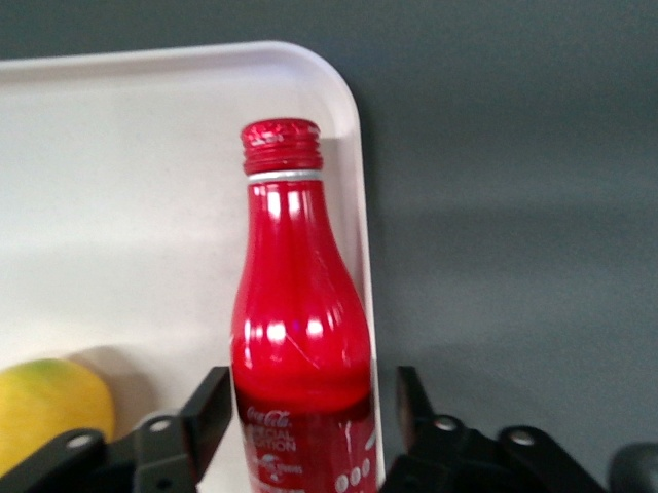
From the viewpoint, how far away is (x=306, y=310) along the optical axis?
0.127m

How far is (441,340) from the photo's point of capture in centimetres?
17.9

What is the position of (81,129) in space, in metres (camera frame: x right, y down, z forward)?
(-0.107, -0.050, 0.167)

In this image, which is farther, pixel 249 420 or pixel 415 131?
pixel 415 131

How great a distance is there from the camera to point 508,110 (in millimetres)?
170

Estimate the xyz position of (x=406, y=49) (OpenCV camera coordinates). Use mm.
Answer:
(31, -84, 167)

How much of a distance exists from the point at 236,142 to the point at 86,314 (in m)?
0.101

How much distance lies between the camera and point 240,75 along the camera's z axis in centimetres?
16.6

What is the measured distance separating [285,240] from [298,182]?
20mm

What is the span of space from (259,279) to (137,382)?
92mm

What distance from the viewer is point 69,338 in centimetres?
17.4

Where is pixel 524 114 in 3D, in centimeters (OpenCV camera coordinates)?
(8.3, -5.7, 17.0)

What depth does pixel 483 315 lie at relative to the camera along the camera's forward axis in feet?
0.584

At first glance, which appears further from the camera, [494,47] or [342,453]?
[494,47]

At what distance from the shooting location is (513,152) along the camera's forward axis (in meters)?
0.172

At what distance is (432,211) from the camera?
173mm

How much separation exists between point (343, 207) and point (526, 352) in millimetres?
107

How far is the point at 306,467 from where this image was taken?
12.8cm

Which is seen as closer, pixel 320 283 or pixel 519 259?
pixel 320 283

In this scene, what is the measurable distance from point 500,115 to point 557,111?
25mm

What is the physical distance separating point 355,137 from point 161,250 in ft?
0.315
